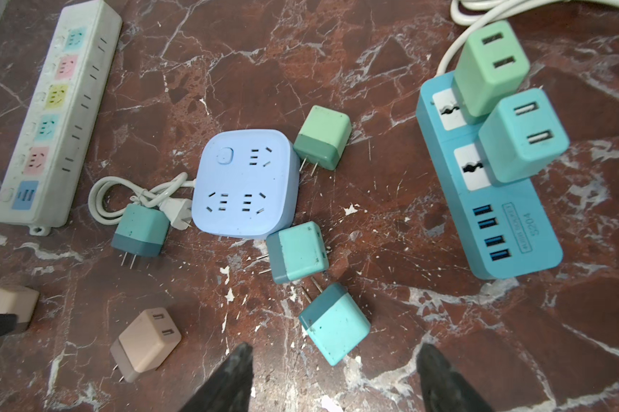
Input: Which piece, right or left, would the teal power strip at (492, 186) land in if the picture were sliced top to bottom at a point between the blue socket block at (246, 182) and the teal power strip at (492, 186)?
Output: right
Input: If the teal power strip at (492, 186) and the blue socket block at (246, 182) were swept rightward together in the camera's view, which of the teal power strip at (492, 186) or the blue socket block at (246, 182) would be at the back, liable to be bumped from behind?
Output: the blue socket block
